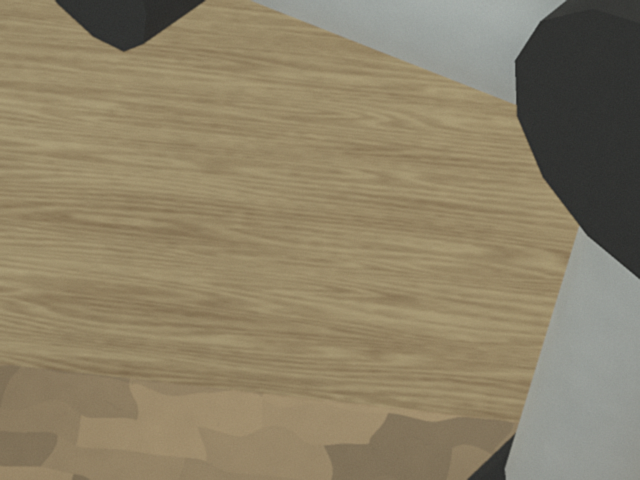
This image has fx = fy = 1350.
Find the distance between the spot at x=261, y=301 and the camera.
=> Roughly 1.61 meters.
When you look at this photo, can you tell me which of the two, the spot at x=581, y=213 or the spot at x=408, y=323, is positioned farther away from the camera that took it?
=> The spot at x=408, y=323.
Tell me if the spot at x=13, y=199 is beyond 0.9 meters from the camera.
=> Yes.
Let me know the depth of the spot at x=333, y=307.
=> Roughly 1.60 meters.
